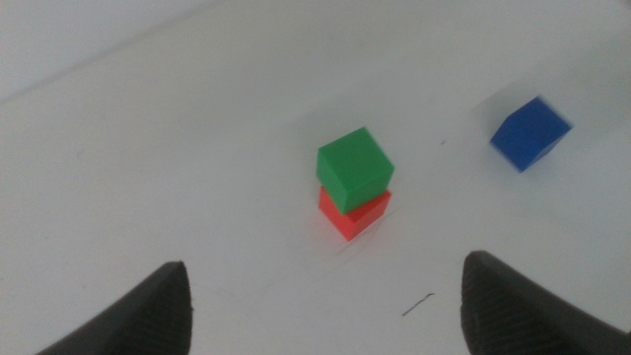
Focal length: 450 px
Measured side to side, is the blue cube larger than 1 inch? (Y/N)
Y
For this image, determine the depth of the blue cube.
17.9 inches
